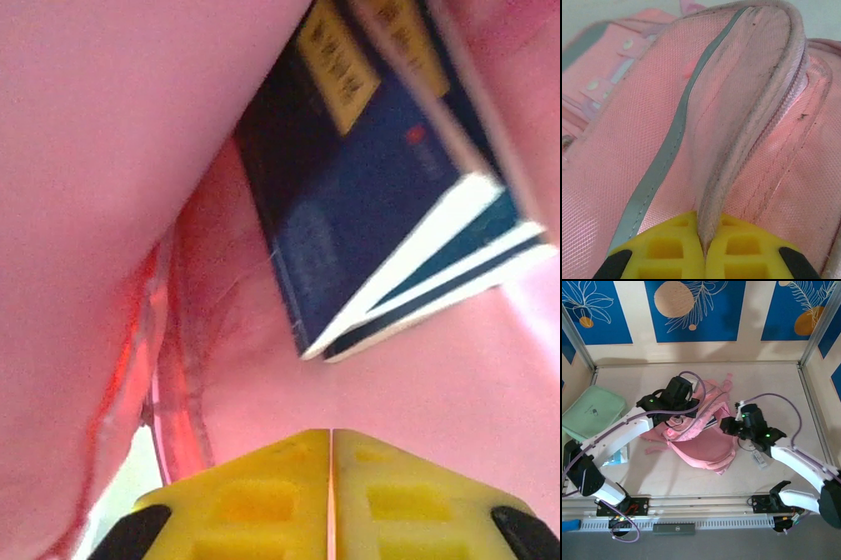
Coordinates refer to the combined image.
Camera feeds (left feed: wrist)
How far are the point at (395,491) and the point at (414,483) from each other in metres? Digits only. 0.003
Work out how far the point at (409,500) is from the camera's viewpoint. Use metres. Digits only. 0.071
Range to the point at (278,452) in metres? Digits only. 0.082
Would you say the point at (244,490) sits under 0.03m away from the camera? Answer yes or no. no
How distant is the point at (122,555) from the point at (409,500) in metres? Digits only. 0.040
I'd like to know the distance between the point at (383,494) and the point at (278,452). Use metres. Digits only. 0.019
